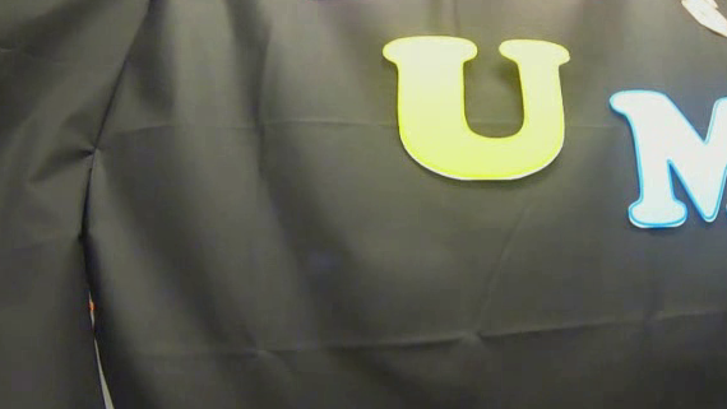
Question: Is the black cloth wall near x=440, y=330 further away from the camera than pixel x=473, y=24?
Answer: No

